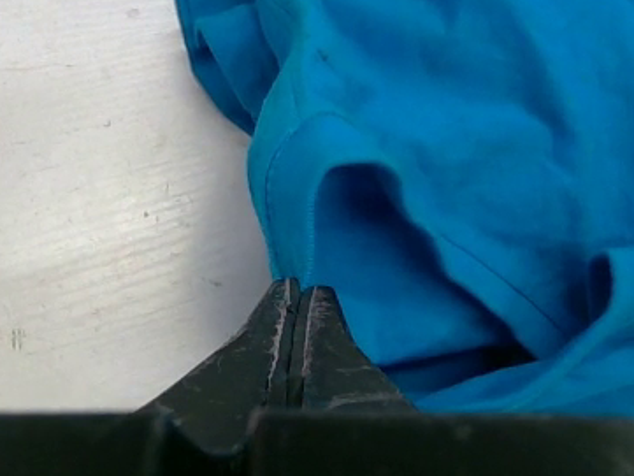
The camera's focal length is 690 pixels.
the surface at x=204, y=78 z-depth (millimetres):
252
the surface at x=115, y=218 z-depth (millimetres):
238
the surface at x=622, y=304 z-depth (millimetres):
203
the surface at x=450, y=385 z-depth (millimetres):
230
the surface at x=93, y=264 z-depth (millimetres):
233
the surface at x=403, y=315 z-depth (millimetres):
212
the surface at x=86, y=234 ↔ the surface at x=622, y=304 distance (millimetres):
173
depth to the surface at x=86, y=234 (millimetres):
234
